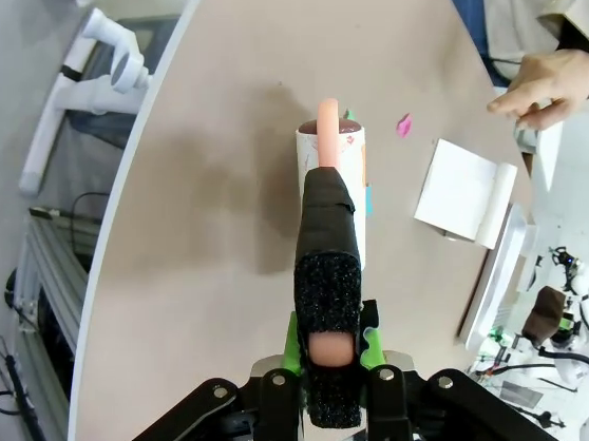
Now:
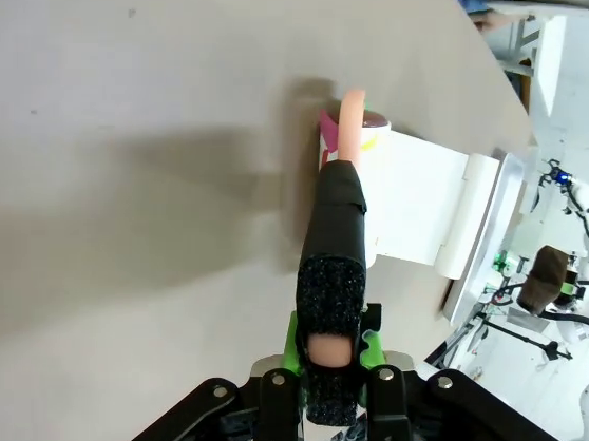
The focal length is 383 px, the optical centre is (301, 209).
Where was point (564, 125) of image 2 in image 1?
[561, 211]
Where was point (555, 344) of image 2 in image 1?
[548, 414]
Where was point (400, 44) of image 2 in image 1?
[454, 93]
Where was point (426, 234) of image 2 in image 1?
[469, 219]
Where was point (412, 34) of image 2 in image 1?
[460, 88]
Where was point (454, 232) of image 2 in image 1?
[488, 217]
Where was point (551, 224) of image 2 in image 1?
hidden
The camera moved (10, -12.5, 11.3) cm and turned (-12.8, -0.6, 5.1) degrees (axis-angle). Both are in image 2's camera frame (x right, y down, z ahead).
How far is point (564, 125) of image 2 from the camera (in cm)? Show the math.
In image 1: (561, 211)
Lens distortion: too large to triangulate
Depth by eye ≈ 320.5 cm
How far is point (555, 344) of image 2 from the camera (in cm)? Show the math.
In image 1: (548, 414)
Lens distortion: too large to triangulate
Depth by eye ≈ 207.2 cm
